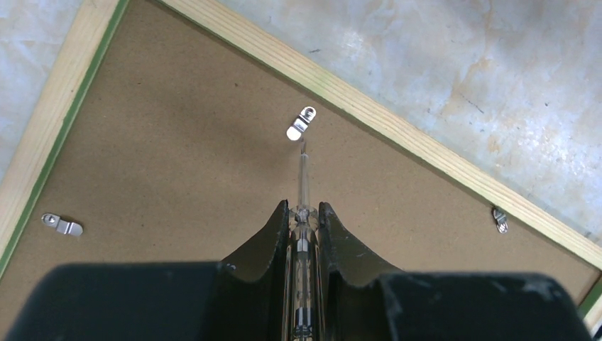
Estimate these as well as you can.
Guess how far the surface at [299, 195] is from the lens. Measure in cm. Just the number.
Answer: 20.2
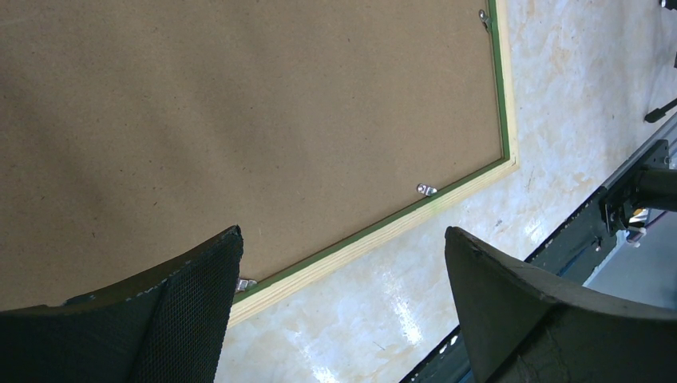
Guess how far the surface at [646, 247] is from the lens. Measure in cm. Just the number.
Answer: 60.9
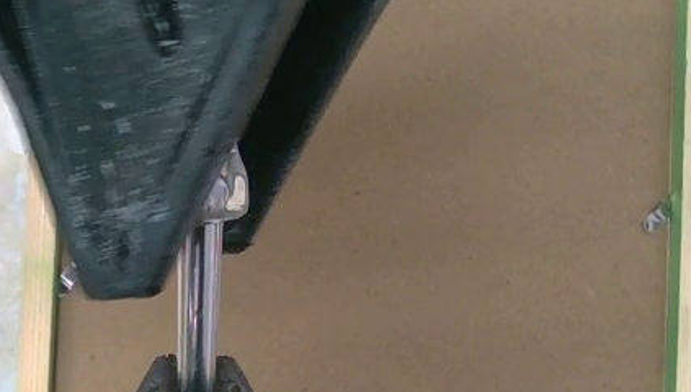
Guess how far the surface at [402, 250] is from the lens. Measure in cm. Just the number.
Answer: 36.1
